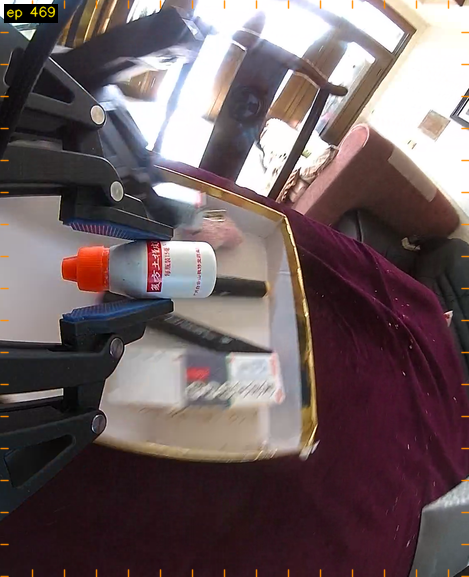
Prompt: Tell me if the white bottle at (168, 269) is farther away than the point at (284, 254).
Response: No.

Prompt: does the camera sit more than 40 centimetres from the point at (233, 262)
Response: No.

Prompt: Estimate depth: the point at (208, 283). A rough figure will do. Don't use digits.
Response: Twelve centimetres.

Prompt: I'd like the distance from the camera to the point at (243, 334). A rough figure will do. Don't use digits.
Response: Twenty-one centimetres.

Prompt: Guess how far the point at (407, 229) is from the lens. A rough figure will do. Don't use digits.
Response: One hundred twenty-four centimetres.

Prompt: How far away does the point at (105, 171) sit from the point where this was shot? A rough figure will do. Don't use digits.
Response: Seven centimetres.

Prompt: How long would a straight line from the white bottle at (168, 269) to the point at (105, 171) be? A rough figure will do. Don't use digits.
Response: Five centimetres.

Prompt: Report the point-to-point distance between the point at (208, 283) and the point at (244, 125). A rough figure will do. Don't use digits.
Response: Sixty-one centimetres.

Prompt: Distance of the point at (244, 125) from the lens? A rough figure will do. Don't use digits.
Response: Fifty-six centimetres.

